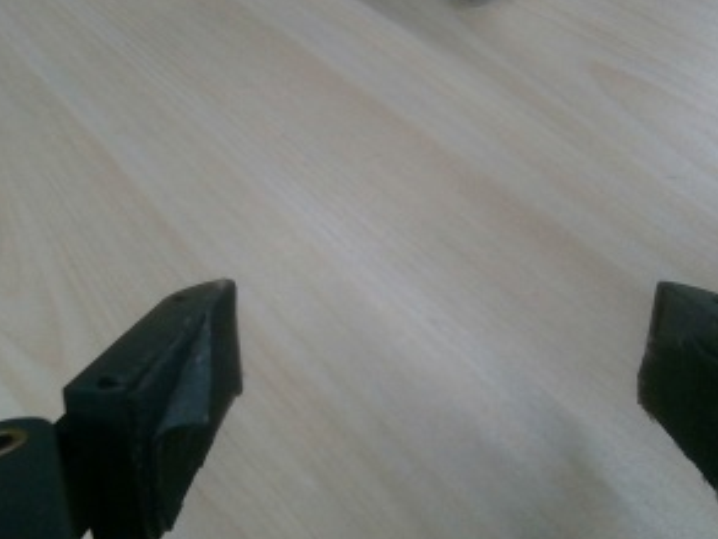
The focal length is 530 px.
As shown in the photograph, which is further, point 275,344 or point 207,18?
point 207,18

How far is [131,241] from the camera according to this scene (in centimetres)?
16.9

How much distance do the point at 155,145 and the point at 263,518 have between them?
0.128 metres

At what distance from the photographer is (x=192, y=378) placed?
7.9cm

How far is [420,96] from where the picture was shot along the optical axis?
188mm

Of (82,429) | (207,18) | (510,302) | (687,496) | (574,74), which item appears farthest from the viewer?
(207,18)

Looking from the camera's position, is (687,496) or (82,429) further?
(687,496)

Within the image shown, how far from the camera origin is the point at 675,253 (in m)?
0.147

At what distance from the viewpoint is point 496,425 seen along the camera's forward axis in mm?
129

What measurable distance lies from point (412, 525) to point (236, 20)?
19.7 cm

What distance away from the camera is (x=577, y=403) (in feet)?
0.425

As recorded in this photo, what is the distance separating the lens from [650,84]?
0.591ft

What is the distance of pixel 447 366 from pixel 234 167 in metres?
0.097

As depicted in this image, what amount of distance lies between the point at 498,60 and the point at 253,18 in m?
0.100

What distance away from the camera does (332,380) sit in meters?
0.139

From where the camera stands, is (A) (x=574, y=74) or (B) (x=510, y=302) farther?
(A) (x=574, y=74)

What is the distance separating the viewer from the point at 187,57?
210mm

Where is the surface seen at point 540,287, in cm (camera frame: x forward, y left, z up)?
(14.6, -5.1, -0.5)

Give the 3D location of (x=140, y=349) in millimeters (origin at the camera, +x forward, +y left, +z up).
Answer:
(73, 29, -11)

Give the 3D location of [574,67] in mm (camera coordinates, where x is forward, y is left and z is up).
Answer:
(188, -78, 73)

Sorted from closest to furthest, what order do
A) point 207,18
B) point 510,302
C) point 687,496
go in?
1. point 687,496
2. point 510,302
3. point 207,18

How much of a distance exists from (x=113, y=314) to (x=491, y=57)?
155mm

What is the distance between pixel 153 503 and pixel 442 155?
0.136m
